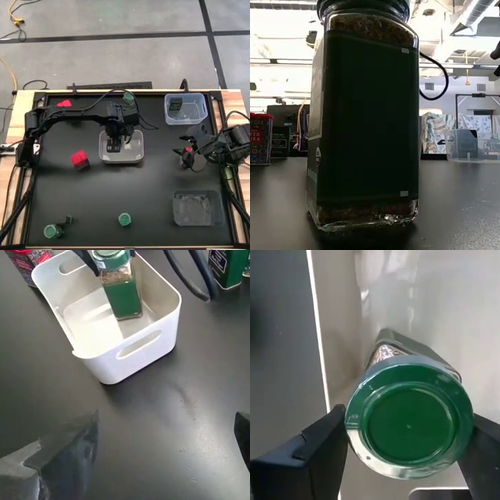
What's the camera depth reading for the green-lidded spice jar at (119,285) (cm)? Digits only.
31.5

Estimate how far the green-lidded spice jar at (119,285) lies from the white tray at (128,355) in the physical scene. [cm] Digits only.
10.1

distance camera the spot at pixel (3,354)
[cm] Digits only.
40.3

Depth to the white tray at (128,355), please. [cm] Digits only.
28.3

What's the distance from my viewpoint to the spot at pixel (186,410) (cm)? Digits only.
28.8

Looking at this photo, is the spot at pixel (43,403) or the spot at pixel (182,488) farther from where the picture was taken?
spot at pixel (43,403)

Camera distance of the spot at pixel (243,352) (cm)? Digits only.
30.7

Compute the depth of the spot at pixel (199,367) in camera coordinates. [cm] Digits only.
31.2

